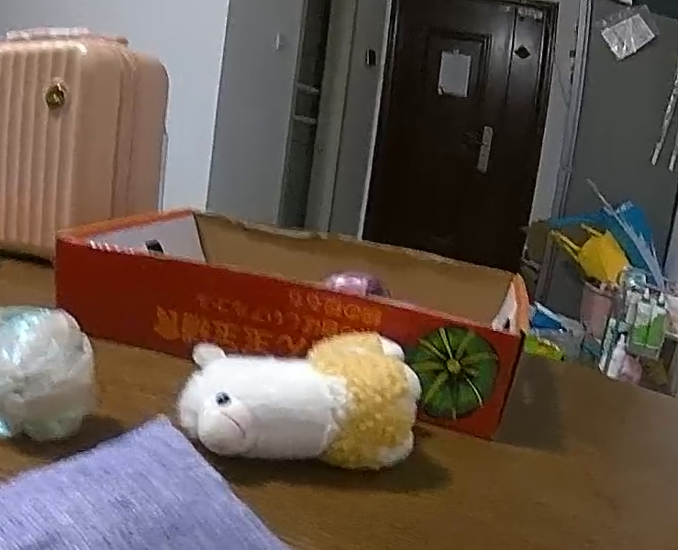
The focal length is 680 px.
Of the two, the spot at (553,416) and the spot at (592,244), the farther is the spot at (592,244).
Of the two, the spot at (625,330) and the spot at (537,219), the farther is the spot at (537,219).
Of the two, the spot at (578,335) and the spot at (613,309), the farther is the spot at (578,335).
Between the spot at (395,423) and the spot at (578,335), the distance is 259 cm.
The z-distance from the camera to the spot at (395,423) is 33 cm.
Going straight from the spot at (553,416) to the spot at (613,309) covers 192 cm.
